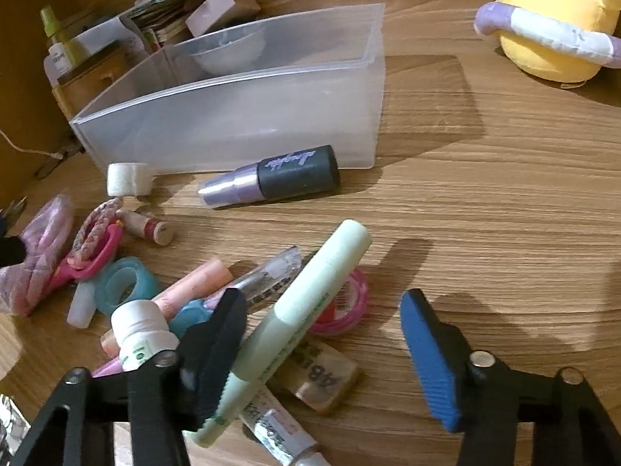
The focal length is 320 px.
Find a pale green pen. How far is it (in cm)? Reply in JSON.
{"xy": [299, 314], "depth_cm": 11.1}
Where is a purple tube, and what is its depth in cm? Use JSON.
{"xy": [272, 178], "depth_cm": 18.0}
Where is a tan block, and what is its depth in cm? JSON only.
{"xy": [321, 379], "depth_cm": 10.8}
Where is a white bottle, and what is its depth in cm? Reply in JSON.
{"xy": [142, 337], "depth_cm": 10.8}
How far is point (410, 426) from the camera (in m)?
0.097
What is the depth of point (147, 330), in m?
0.112
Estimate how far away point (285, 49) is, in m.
0.295
